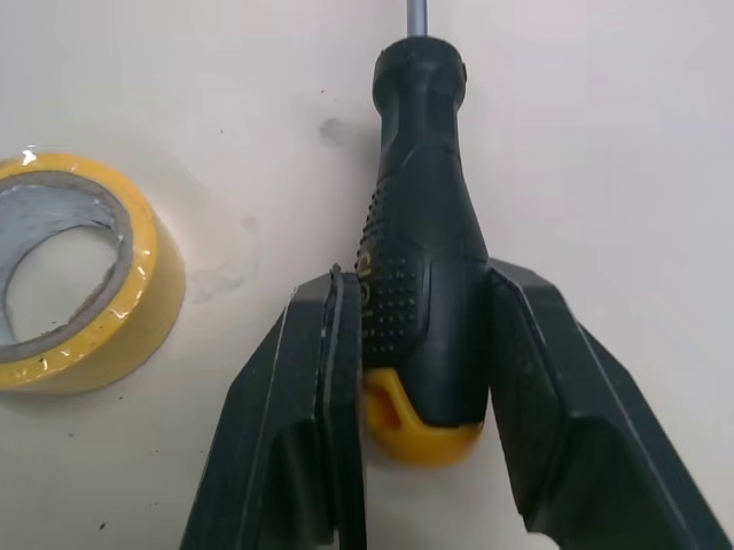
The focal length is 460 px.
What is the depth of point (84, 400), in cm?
10.5
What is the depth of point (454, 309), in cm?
8.1
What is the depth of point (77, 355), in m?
0.090
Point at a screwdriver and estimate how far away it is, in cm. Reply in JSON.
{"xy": [421, 257], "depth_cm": 8.4}
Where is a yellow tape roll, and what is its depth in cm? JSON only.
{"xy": [123, 321], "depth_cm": 9.3}
